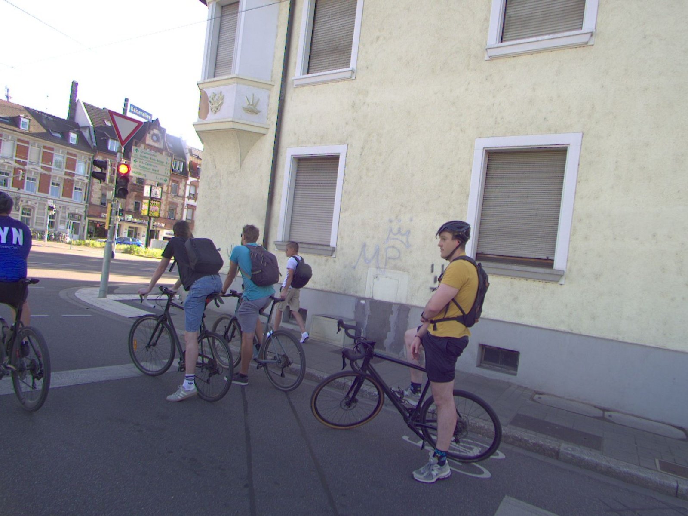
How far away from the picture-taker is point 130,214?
59.4 m

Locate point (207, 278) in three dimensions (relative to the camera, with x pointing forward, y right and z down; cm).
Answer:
(438, -139, 21)

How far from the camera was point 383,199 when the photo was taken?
766cm

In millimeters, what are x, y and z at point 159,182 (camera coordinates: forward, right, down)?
(11183, -4744, -1861)

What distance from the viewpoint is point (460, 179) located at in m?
6.88

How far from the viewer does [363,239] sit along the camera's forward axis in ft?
25.7

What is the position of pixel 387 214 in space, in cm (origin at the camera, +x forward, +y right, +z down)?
(760, 79, -74)

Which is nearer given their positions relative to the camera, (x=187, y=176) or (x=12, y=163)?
(x=12, y=163)

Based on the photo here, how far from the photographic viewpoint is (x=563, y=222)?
5.99m

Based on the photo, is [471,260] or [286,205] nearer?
[471,260]

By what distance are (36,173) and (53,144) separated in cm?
381

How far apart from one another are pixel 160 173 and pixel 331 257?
18.9 ft

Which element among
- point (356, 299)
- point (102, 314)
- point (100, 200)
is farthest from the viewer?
point (100, 200)

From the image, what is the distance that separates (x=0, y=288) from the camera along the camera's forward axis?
11.7 feet

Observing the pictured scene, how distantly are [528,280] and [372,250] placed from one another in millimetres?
2713

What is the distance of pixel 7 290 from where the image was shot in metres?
3.61

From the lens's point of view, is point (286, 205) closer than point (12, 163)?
Yes

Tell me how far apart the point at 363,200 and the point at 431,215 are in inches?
54.5

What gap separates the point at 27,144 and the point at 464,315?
61.4 metres

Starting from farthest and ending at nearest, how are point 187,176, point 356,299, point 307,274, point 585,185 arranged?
1. point 187,176
2. point 356,299
3. point 307,274
4. point 585,185

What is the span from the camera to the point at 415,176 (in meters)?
7.35

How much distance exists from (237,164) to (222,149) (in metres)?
0.53

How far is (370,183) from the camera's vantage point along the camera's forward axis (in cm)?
782
